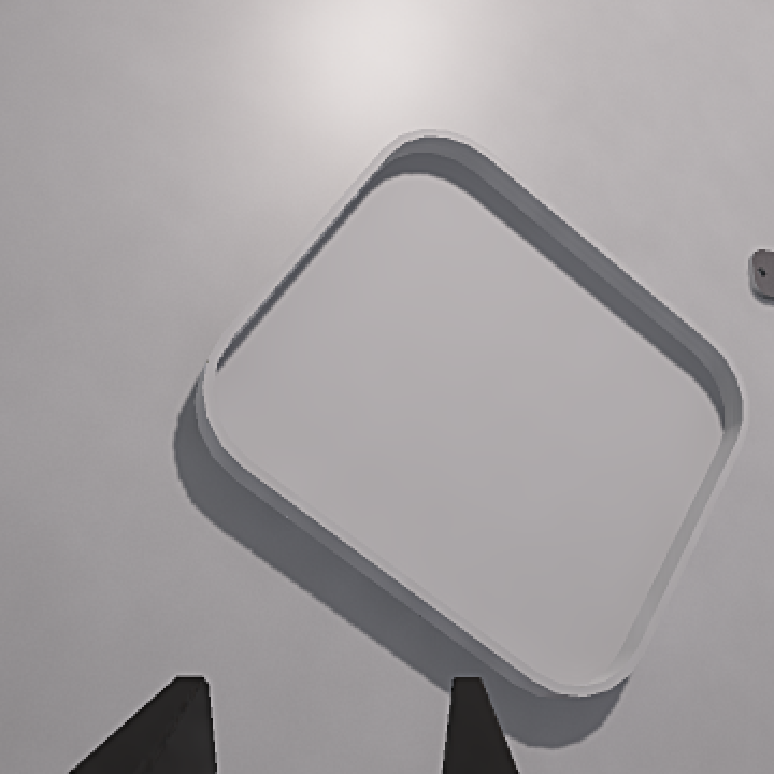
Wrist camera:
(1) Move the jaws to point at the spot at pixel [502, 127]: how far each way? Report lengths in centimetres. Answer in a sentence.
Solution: Shift it 1.9 cm to the right and 6.9 cm up.
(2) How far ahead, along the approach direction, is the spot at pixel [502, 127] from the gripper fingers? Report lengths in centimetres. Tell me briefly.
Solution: The spot at pixel [502, 127]: 27.9 cm.
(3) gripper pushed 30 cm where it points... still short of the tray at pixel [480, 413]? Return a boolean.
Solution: false
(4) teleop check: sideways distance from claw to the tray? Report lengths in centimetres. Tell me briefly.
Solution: 1.3 cm to the right.
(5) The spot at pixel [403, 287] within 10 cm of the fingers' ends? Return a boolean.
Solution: false
